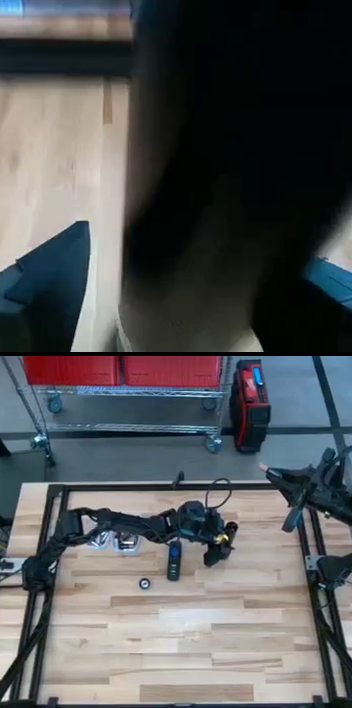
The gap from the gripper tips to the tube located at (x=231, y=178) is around 55mm.
